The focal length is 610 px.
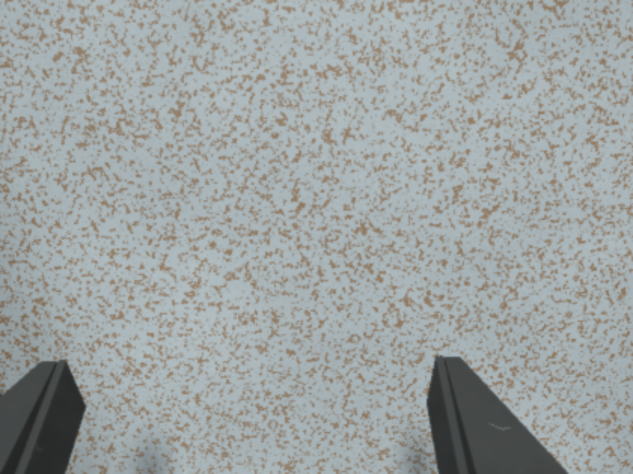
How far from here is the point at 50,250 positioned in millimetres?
141

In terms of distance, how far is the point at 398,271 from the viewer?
145 millimetres

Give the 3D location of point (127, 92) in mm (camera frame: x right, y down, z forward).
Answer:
(-42, -32, 134)

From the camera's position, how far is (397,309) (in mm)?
147

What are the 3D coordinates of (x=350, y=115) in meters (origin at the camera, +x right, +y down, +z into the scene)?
(0.008, -0.027, 0.136)

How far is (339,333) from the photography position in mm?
148

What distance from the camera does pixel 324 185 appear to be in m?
0.140

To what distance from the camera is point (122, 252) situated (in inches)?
5.59

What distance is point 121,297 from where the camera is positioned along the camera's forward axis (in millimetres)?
144

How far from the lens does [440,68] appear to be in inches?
5.28

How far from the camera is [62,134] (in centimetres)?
13.5

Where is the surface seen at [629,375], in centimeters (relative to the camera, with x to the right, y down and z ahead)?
(7.8, 3.5, 15.2)
